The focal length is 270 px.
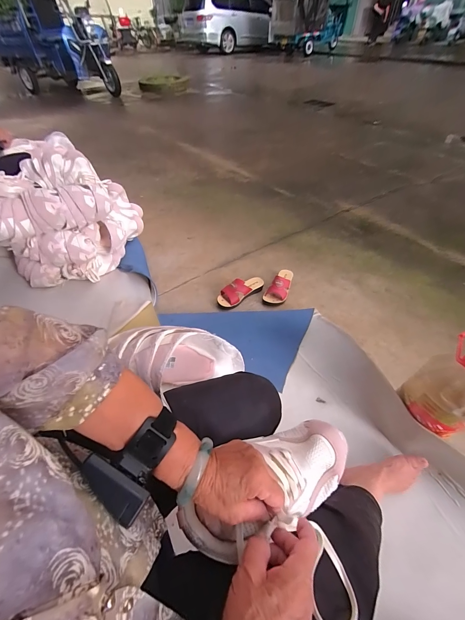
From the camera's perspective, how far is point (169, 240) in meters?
1.360

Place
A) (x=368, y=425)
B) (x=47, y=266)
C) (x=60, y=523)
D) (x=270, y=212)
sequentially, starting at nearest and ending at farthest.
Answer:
(x=60, y=523), (x=368, y=425), (x=47, y=266), (x=270, y=212)

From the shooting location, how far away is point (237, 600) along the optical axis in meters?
0.220

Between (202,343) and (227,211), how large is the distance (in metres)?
1.239

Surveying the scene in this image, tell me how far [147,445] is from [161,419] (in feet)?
0.087

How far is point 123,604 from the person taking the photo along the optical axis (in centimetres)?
20.3

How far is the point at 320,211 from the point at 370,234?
0.322 metres

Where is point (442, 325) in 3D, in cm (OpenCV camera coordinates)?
(79.7, 6.0, 101.3)

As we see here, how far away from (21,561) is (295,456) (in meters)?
0.288

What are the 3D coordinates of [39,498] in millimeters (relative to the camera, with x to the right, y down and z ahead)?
(-129, 126, 179)

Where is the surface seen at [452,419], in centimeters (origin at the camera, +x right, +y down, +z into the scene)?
(47.4, 23.5, 57.6)

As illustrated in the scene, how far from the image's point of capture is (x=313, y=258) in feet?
4.395

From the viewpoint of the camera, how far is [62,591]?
151 mm

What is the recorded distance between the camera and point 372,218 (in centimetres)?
165.5

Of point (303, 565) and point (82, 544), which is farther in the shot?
point (303, 565)

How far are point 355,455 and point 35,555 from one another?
29.33 inches

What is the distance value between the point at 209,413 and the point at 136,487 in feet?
0.433

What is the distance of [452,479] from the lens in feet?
2.126

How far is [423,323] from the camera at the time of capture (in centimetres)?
100.6

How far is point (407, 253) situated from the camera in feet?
4.573

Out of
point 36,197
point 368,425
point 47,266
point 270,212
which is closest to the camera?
point 368,425

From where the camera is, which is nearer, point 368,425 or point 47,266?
point 368,425

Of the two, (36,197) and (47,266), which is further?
(47,266)
